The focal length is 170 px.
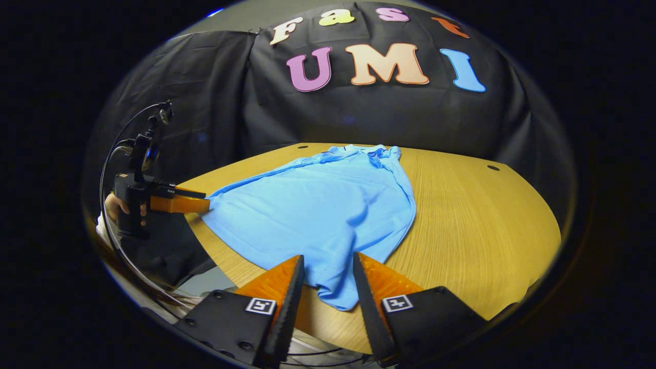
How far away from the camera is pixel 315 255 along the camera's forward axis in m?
0.17

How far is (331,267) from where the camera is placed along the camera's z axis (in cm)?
14.1

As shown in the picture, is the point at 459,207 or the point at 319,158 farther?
the point at 319,158

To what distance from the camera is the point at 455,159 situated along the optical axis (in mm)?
487

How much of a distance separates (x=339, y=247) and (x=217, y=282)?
3.686 feet

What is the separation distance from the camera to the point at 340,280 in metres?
0.13

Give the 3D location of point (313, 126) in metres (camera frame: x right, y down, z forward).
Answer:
(-0.084, -0.402, 0.858)

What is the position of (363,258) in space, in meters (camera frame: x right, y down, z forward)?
(0.030, 0.068, 0.128)

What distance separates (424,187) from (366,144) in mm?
550

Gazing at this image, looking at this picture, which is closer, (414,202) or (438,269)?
(438,269)

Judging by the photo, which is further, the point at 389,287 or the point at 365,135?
the point at 365,135

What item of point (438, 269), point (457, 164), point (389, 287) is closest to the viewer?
point (389, 287)

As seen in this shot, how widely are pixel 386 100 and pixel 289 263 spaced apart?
0.78 metres

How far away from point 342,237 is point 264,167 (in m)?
0.44

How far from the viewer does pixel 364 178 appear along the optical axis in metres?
0.37

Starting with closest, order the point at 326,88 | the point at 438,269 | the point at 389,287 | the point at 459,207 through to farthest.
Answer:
the point at 389,287, the point at 438,269, the point at 459,207, the point at 326,88

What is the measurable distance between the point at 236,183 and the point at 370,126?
0.65 metres

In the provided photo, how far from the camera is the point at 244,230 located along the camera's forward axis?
21.5 cm

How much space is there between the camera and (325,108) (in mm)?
765

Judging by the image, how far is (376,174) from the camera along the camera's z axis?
15.27 inches

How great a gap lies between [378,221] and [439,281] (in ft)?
0.43

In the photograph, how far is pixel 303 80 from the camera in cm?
70.8

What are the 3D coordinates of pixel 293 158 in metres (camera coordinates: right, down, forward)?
(-0.136, -0.136, 0.608)
